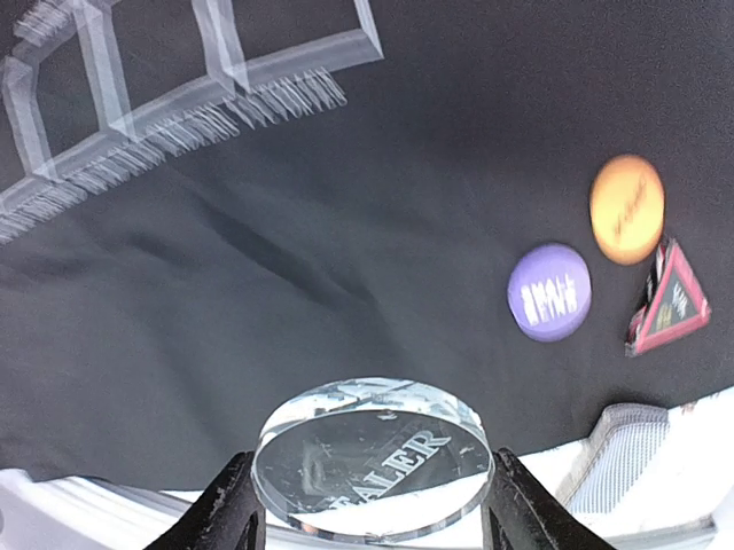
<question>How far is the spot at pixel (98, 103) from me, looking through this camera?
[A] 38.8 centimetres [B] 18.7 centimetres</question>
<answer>[B] 18.7 centimetres</answer>
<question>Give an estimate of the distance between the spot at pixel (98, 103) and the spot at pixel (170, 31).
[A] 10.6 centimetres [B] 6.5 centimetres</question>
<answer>[B] 6.5 centimetres</answer>
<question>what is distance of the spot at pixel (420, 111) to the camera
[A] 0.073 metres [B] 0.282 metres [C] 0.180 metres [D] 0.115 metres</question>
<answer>[C] 0.180 metres</answer>
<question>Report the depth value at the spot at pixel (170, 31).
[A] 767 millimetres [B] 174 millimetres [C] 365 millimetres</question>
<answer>[B] 174 millimetres</answer>
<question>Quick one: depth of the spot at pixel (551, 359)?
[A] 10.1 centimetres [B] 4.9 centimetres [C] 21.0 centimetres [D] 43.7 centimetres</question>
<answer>[C] 21.0 centimetres</answer>
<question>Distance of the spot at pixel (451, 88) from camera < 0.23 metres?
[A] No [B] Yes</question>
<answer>[B] Yes</answer>
